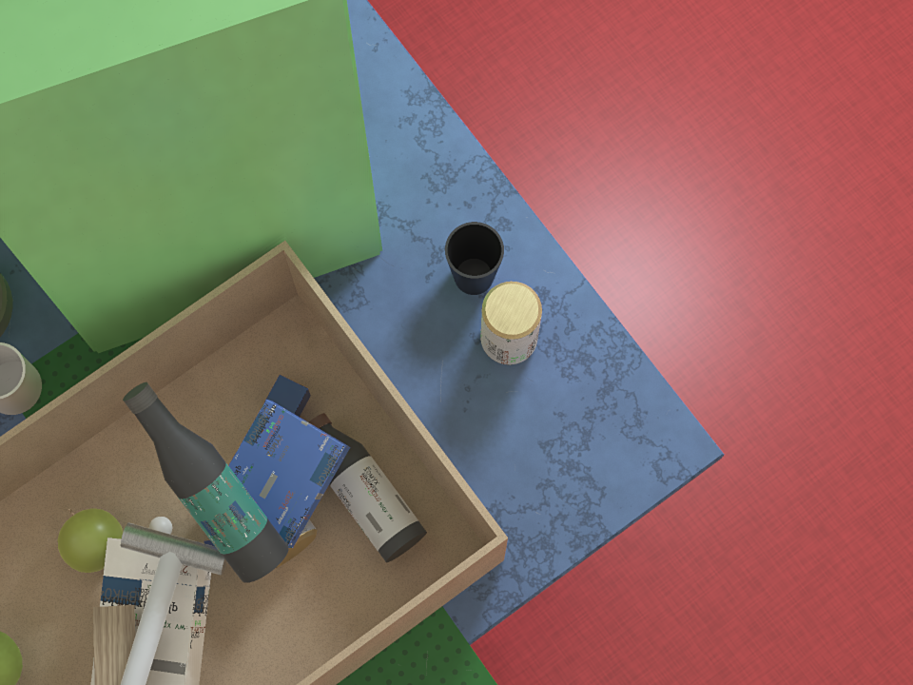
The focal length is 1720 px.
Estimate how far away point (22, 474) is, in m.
1.914
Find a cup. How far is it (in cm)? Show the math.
Position in the image: (474, 256)
Endpoints: (446, 258), (502, 258)
Size in pixels = 502 - 446 = 56 px
Real size ~ 6.4 cm
Depth = focal length * real size / size in pixels = 1720 * 6.4 / 56 = 196.6 cm
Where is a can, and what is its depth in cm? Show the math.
Position in the image: (510, 322)
Endpoints: (481, 321), (539, 324)
Size in pixels = sqrt((539 - 481)**2 + (324 - 321)**2) = 58 px
Real size ~ 6.3 cm
Depth = focal length * real size / size in pixels = 1720 * 6.3 / 58 = 186.8 cm
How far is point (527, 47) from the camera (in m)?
2.741
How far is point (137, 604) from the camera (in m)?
1.839
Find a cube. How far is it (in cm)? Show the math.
Position in the image: (289, 395)
Endpoints: (273, 387), (305, 403)
Size in pixels = sqrt((305 - 273)**2 + (403 - 387)**2) = 36 px
Real size ~ 4.1 cm
Depth = focal length * real size / size in pixels = 1720 * 4.1 / 36 = 195.9 cm
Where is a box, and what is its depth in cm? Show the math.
Position in the image: (286, 467)
Endpoints: (260, 507), (308, 422)
Size in pixels = sqrt((308 - 260)**2 + (507 - 422)**2) = 98 px
Real size ~ 10.5 cm
Depth = focal length * real size / size in pixels = 1720 * 10.5 / 98 = 184.3 cm
